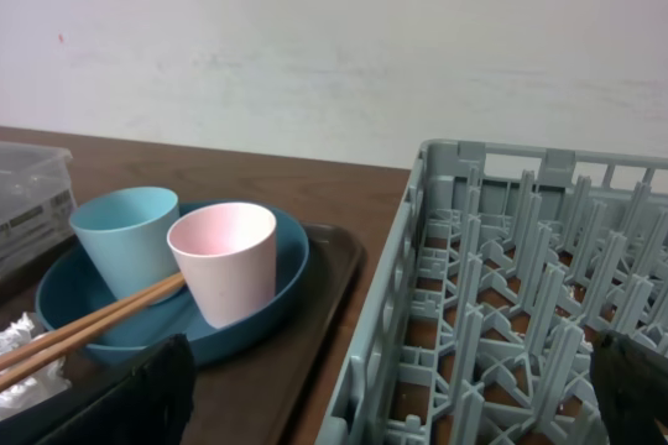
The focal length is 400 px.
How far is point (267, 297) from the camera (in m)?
0.315
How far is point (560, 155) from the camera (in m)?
0.428
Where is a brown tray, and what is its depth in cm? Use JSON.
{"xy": [248, 387], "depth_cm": 28.3}
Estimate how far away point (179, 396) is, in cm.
9.0
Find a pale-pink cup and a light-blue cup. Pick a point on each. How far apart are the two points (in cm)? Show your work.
Pale-pink cup: pixel (220, 239), depth: about 32.3 cm
Light-blue cup: pixel (146, 208), depth: about 34.1 cm
Gap across the image: about 7.5 cm
Depth gap = 34.1 - 32.3 = 1.8 cm
Distance = sqrt(gap across the image^2 + depth gap^2) = sqrt(7.5^2 + 1.8^2) = 7.7 cm
